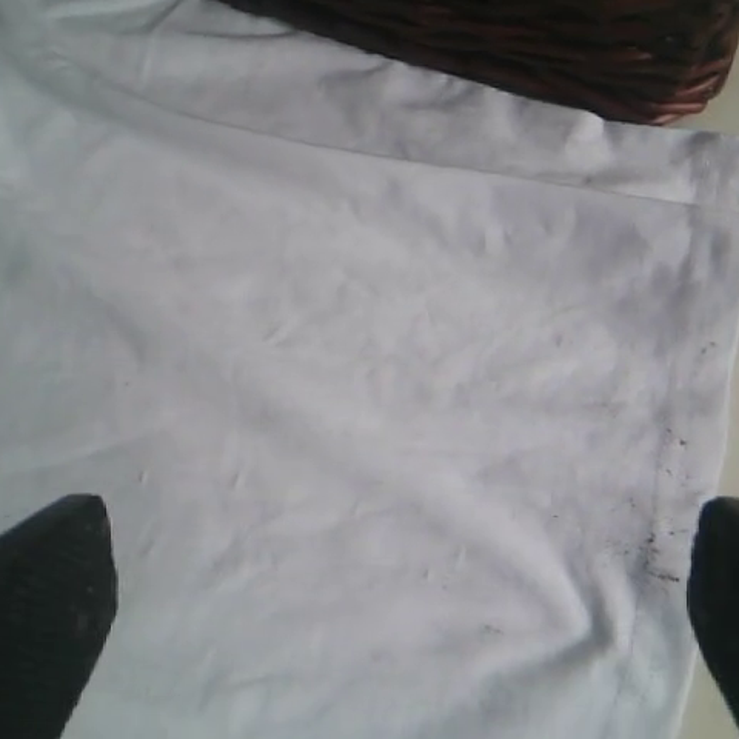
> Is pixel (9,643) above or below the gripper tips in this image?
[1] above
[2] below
[2]
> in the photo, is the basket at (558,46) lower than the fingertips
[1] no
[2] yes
[1]
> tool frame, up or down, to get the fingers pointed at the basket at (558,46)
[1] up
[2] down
[1]
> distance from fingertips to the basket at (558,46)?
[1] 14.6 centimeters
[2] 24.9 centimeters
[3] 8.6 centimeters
[2]
